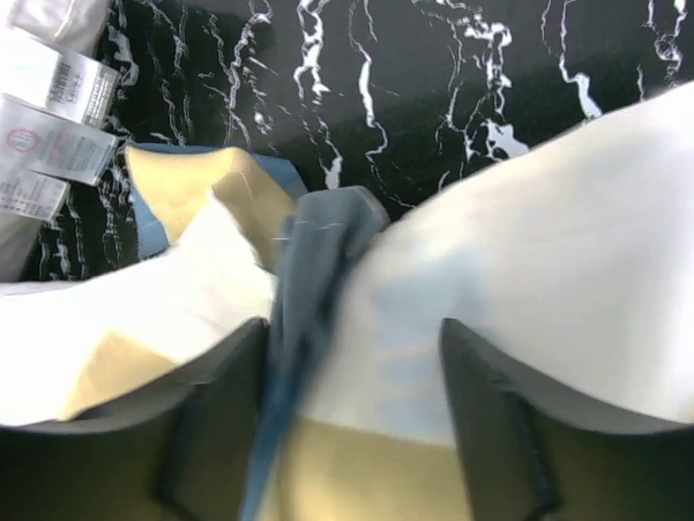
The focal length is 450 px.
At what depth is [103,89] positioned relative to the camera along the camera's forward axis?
354mm

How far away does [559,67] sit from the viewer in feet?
0.944

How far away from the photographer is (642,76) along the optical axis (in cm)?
27.0

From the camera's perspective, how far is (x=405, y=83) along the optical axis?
0.326 meters

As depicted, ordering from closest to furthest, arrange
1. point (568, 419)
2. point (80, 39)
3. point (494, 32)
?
point (568, 419) → point (494, 32) → point (80, 39)

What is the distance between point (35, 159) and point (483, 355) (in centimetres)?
39.1

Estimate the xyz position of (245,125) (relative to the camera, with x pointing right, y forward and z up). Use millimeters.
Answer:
(-84, 376, 111)

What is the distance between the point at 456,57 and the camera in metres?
0.312

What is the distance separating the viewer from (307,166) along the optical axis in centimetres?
35.5

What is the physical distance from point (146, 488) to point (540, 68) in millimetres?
318

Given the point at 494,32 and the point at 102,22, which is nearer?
the point at 494,32

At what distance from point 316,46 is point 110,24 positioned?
0.222 metres

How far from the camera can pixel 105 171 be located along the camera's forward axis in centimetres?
43.5

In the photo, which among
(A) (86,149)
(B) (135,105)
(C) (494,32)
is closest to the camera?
(C) (494,32)

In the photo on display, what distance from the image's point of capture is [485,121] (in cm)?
30.5

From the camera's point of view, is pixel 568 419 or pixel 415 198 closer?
pixel 568 419

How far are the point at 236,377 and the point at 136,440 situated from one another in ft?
0.156

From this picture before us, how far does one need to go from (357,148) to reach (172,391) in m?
0.279

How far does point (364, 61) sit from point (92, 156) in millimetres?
243

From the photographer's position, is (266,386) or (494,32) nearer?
(266,386)

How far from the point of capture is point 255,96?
0.372 m

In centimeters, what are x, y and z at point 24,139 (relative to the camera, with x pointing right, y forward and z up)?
(-24.4, 34.6, 9.2)

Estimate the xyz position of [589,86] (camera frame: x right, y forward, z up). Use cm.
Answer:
(15.3, 28.1, 11.0)
